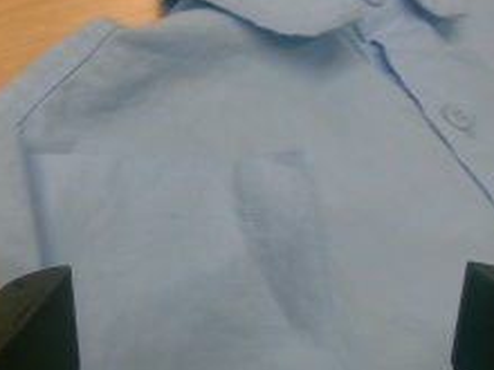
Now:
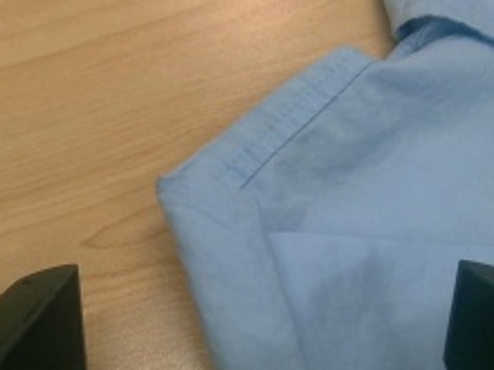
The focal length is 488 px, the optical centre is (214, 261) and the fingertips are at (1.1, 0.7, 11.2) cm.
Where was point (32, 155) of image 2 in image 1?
out of view
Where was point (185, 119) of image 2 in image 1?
out of view
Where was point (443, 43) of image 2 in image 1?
[184, 13]
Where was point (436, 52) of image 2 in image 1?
[174, 19]
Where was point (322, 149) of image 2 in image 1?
[84, 94]
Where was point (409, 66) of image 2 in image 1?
[149, 29]
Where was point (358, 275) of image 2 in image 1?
[102, 182]
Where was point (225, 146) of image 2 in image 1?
[7, 94]
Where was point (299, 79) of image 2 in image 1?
[63, 42]
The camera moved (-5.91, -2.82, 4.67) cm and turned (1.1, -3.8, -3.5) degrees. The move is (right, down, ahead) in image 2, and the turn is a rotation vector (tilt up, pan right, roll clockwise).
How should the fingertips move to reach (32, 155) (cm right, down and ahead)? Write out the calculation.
Same point in image 1: out of view, so can't triangulate
Depth by eye ~ 12.8 cm
Right of the camera = (x - centre x) * depth / focal length = (32 - 214) * 12.8 / 488 = -4.8 cm
Down from the camera = (y - centre y) * depth / focal length = (155 - 261) * 12.8 / 488 = -2.8 cm
Offset = (right, down, depth) - fingertips = (-4.8, -2.8, 12.8) - (1.1, 0.7, 11.2) = (-5.9, -3.5, 1.6) cm
Between the fingers? no
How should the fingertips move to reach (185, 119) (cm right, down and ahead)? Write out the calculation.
Same point in image 1: out of view, so can't triangulate
Depth by eye ~ 13.7 cm
Right of the camera = (x - centre x) * depth / focal length = (185 - 214) * 13.7 / 488 = -0.8 cm
Down from the camera = (y - centre y) * depth / focal length = (119 - 261) * 13.7 / 488 = -4.0 cm
Offset = (right, down, depth) - fingertips = (-0.8, -4.0, 13.7) - (1.1, 0.7, 11.2) = (-1.9, -4.7, 2.5) cm
Between the fingers? no
